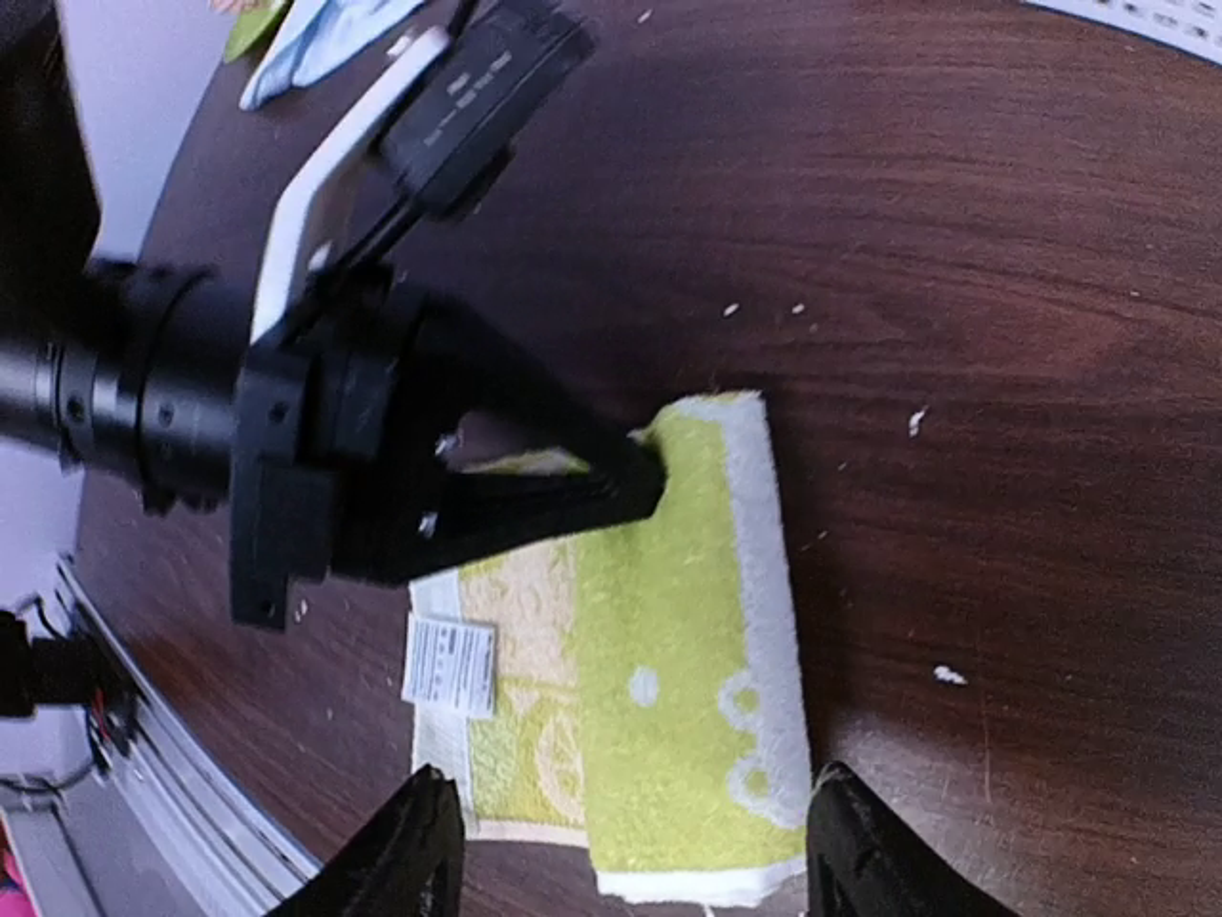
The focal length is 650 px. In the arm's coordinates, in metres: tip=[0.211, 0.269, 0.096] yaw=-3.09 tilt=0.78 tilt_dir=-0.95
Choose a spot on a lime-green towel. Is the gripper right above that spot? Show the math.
Lime-green towel: at (642, 740)
Going straight down, the gripper lands at: (748, 730)
Offset right in the image ≈ -0.028 m
Offset up in the image ≈ -0.005 m
Image right, in the arm's axes = (cos(yaw), sin(yaw)) = (cos(-3.09), sin(-3.09)) = (-0.999, -0.052)
Image up, in the arm's axes = (-sin(yaw), cos(yaw)) = (0.052, -0.999)
Move = offset right * image right + offset up * image up = -0.028 * (-0.999, -0.052) + (-0.005) * (0.052, -0.999) = (0.028, 0.006) m
Goal = tip + move = (0.211, 0.269) + (0.028, 0.006) = (0.239, 0.275) m
Length of the move = sqrt(0.028^2 + 0.006^2) = 0.029 m
Lined up (within 0.02 m)? 0.029 >= 0.02, so no
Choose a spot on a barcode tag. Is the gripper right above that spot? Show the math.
Barcode tag: at (451, 654)
Going straight down, the gripper lands at: (748, 730)
Offset right in the image ≈ -0.102 m
Offset up in the image ≈ 0.014 m
Image right, in the arm's axes = (cos(yaw), sin(yaw)) = (cos(-3.09), sin(-3.09)) = (-0.999, -0.052)
Image up, in the arm's axes = (-sin(yaw), cos(yaw)) = (0.052, -0.999)
Move = offset right * image right + offset up * image up = -0.102 * (-0.999, -0.052) + 0.014 * (0.052, -0.999) = (0.103, -0.009) m
Goal = tip + move = (0.211, 0.269) + (0.103, -0.009) = (0.314, 0.260) m
Length of the move = sqrt(0.103^2 + (-0.009)^2) = 0.103 m
Lined up (within 0.02 m)? 0.103 >= 0.02, so no
